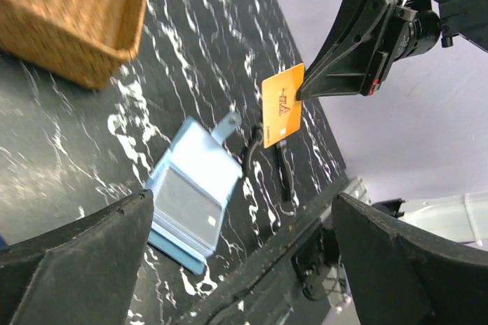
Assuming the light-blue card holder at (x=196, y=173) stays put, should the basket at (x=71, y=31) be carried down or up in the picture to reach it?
Down.
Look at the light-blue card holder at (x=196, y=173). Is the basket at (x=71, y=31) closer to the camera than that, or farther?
Closer.
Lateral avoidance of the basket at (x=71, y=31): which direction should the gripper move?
Right.
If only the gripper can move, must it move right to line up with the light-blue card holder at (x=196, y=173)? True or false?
False.
